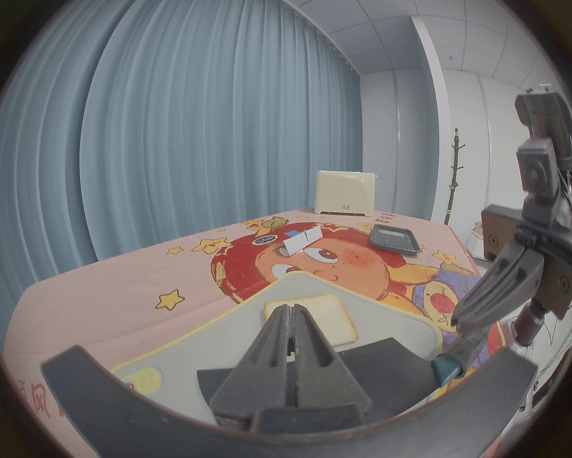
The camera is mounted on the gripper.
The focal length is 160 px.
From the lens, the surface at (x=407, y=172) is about 2.071 metres away.
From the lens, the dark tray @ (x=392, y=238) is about 0.323 metres away.
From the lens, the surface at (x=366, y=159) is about 2.468 metres away.
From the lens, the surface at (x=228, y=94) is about 0.723 metres away.
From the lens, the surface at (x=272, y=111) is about 0.990 metres away.
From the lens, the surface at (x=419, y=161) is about 1.870 metres away.
